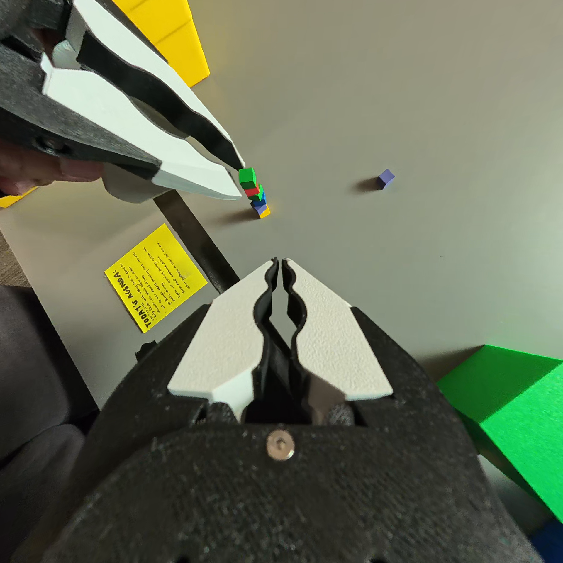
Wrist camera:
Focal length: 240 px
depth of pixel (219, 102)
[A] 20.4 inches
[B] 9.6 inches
[B]
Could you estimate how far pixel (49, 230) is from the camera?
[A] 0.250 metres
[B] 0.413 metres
[A]
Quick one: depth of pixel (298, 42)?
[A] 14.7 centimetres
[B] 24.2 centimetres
[B]
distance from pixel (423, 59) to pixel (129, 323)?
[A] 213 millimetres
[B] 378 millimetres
[B]
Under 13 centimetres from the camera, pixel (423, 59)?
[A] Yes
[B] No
[B]
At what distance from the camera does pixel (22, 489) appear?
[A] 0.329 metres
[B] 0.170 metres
[B]
